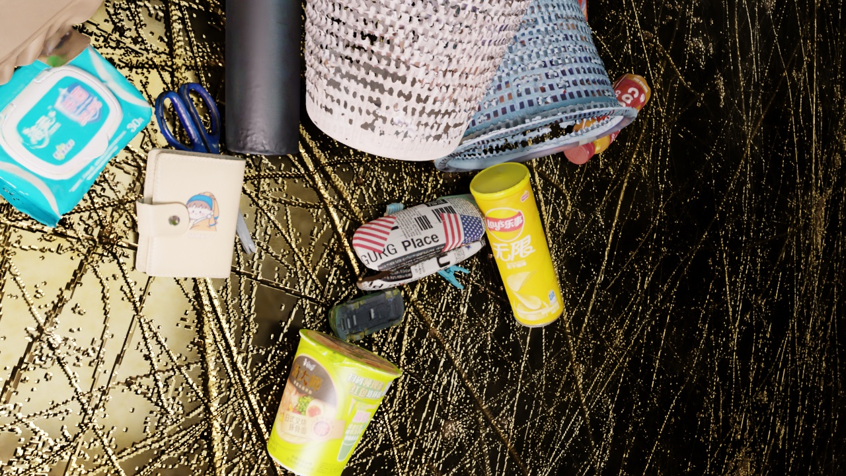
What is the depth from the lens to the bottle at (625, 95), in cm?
89.1
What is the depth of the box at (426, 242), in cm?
68.2
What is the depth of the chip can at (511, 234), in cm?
76.1
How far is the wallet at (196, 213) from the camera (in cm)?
54.1
